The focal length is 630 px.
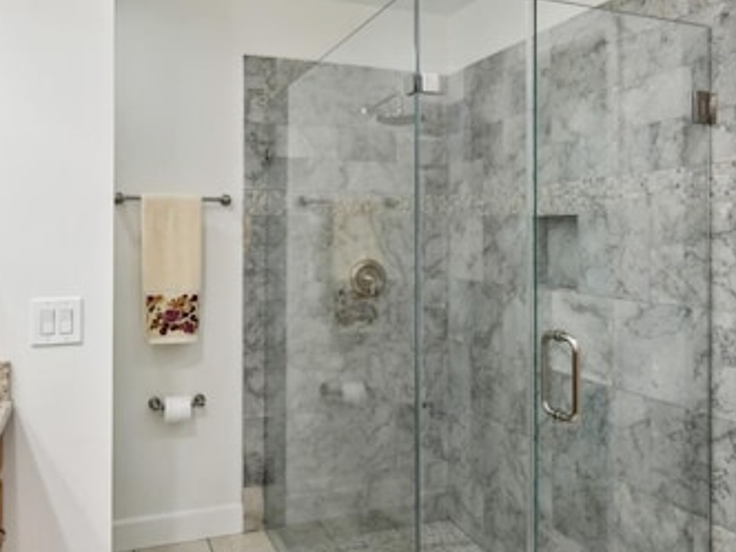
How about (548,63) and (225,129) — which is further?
(225,129)

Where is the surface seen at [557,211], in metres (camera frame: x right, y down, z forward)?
(0.57, -0.20, 1.94)

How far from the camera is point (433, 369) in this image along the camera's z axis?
6.48ft

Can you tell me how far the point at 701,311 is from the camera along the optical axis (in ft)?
6.53

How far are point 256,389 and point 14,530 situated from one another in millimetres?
1342

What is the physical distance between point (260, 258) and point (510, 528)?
1.54 m

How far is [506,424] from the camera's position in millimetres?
2036

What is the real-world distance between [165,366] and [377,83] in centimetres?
158

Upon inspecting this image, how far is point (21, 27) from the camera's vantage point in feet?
5.26

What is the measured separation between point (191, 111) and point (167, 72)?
201mm

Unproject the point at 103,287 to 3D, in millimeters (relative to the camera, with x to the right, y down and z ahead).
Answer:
(-746, 29, 1720)

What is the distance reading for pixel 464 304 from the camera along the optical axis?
2.02 metres

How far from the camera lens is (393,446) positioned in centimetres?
205

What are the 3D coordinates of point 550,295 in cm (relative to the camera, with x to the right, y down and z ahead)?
(54, 5, 193)

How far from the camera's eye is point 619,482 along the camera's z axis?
206cm

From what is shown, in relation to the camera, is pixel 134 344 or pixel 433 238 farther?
pixel 134 344

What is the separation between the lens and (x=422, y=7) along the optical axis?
176 centimetres

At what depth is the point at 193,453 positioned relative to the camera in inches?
112

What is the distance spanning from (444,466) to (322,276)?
2.74 feet

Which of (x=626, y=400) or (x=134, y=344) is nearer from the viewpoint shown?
(x=626, y=400)

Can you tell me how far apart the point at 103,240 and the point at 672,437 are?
1786mm
